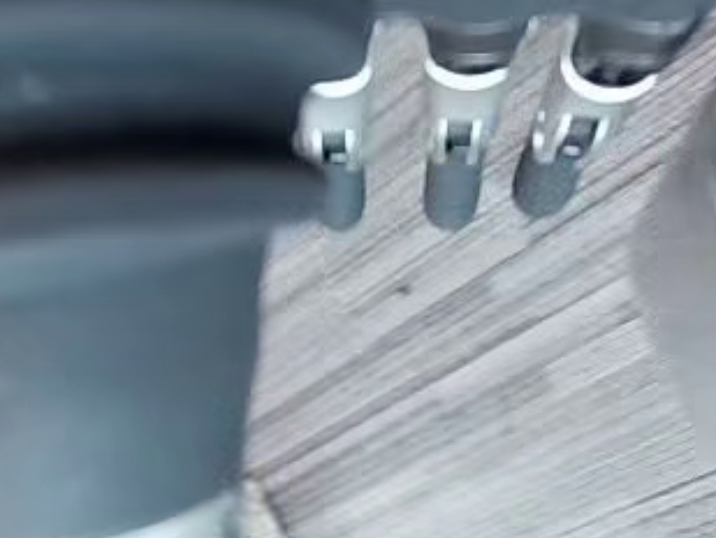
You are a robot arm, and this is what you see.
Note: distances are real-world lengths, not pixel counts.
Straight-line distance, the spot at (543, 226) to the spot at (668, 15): 51.1 centimetres.
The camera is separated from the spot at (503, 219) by 60.0 centimetres.
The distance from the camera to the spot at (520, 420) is 57.1 centimetres.
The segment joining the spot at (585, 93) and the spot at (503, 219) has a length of 47.4 centimetres.
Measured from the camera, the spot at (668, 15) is 8.6 centimetres away.
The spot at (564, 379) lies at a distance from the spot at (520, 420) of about 5.0 centimetres.
